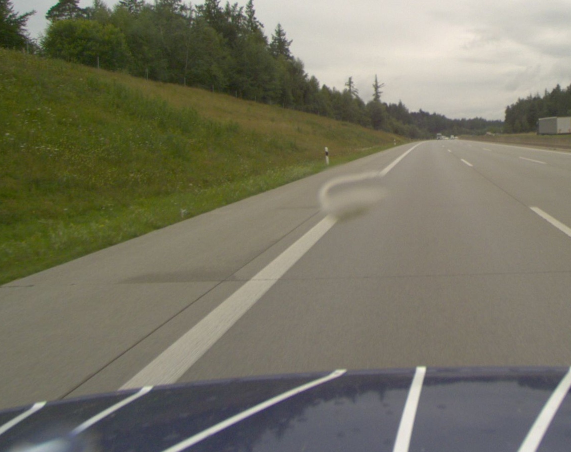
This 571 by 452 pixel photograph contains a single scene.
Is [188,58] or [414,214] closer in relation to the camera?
[414,214]

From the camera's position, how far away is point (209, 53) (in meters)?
64.3

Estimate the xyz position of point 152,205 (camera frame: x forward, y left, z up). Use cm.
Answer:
(1449, 340, 70)

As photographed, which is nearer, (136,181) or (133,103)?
(136,181)

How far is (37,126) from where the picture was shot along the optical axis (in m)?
19.2

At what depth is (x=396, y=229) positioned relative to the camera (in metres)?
8.11

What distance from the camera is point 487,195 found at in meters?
10.9

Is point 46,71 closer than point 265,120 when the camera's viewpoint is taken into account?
Yes

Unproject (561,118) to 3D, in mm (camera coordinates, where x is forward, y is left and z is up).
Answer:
(64407, -44652, 16554)

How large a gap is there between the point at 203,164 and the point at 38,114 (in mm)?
6027

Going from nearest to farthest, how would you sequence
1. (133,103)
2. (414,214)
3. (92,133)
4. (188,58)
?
(414,214) < (92,133) < (133,103) < (188,58)

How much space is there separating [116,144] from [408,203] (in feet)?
42.5

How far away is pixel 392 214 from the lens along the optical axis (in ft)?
31.0

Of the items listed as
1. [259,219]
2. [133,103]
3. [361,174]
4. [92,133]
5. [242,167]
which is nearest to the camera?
[259,219]

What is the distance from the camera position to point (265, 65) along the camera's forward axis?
74.7m

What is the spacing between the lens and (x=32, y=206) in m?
12.9

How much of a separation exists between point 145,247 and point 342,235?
3155 mm

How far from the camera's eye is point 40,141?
17.4m

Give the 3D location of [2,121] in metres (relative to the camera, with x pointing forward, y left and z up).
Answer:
(18.33, 8.97, 3.72)

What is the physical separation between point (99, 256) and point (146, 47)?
171ft

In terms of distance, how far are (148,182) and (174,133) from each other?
9499mm

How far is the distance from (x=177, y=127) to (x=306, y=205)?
1638 cm

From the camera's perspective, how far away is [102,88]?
1154 inches
